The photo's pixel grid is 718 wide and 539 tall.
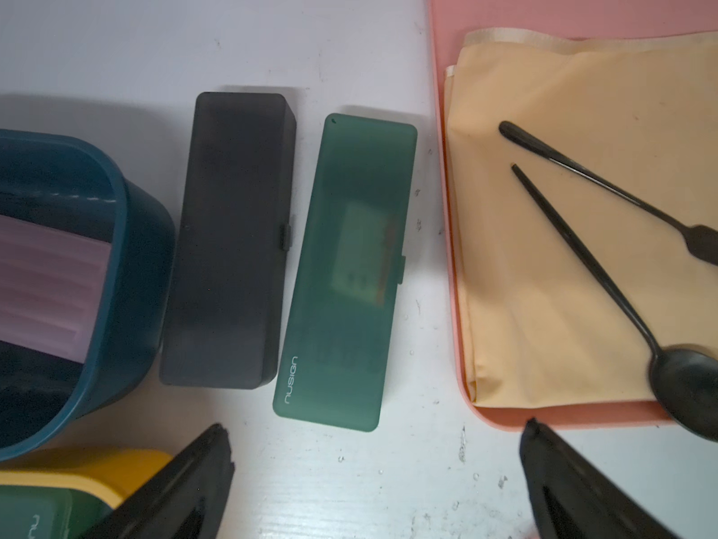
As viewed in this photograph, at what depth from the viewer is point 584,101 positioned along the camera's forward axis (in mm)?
226

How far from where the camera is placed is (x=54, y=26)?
279 millimetres

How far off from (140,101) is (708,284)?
1.505ft

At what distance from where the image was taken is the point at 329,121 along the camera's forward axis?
0.727 feet

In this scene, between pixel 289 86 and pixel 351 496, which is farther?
pixel 289 86

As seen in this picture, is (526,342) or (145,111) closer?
(526,342)

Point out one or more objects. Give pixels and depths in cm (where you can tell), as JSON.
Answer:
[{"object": "black fork", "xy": [707, 243], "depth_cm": 20.4}, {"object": "yellow napkin", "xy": [596, 233], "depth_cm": 21.2}, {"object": "pink tray", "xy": [549, 417]}, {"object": "green case", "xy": [349, 270], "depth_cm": 20.7}, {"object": "black case", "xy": [227, 237], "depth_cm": 21.3}, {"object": "black spoon", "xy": [698, 391], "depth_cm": 18.0}]

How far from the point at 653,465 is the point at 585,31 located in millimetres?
312

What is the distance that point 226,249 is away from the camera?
212 millimetres

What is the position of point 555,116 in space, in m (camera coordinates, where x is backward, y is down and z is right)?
(-0.226, -0.111, 0.153)

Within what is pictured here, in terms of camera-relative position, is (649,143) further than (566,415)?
Yes

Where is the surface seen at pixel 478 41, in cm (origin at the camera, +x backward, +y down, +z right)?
(-21.1, -15.3, 8.6)

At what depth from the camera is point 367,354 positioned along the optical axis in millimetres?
196

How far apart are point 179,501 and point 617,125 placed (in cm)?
32.6

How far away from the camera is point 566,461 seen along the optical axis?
0.074m

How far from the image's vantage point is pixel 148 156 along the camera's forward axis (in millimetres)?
254

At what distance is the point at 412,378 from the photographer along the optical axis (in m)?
0.215

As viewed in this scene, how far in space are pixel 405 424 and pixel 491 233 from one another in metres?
0.140
